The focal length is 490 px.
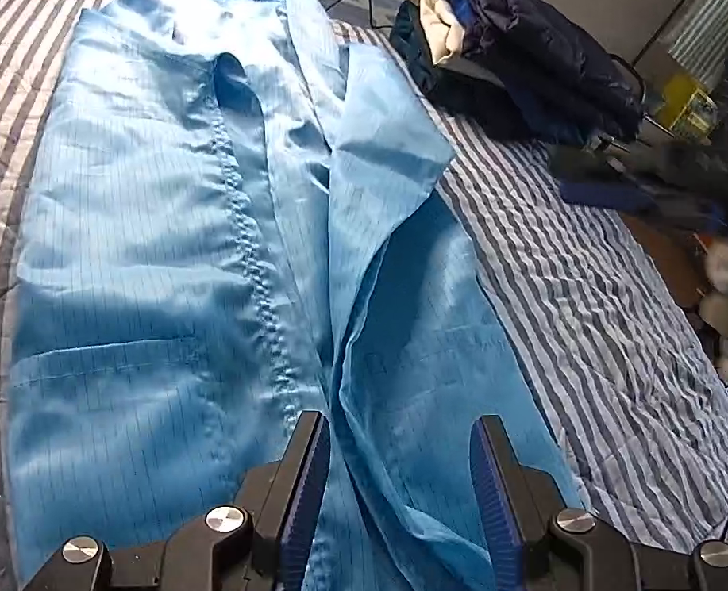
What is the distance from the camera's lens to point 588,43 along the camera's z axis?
0.558 metres

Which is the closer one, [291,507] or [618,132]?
[291,507]

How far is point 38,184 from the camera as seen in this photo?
9.21 inches

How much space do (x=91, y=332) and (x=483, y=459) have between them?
0.593 ft

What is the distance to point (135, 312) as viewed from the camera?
0.213 metres

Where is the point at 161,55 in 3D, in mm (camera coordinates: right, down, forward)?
(-170, -199, 346)

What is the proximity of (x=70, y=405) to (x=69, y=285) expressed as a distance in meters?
0.058

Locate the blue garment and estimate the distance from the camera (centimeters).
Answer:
(204, 293), 23.9 centimeters

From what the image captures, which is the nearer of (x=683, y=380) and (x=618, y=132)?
(x=683, y=380)

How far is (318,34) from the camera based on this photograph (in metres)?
0.482

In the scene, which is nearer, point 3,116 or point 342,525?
point 342,525

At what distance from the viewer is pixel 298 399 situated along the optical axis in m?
0.228

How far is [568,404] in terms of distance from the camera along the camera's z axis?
32.8 centimetres

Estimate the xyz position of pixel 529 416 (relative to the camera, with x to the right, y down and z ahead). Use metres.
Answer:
(0.099, 0.073, 0.277)

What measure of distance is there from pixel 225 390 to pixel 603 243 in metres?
0.466

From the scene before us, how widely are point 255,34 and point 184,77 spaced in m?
0.143

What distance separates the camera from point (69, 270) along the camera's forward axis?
210 millimetres

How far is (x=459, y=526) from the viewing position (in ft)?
0.721
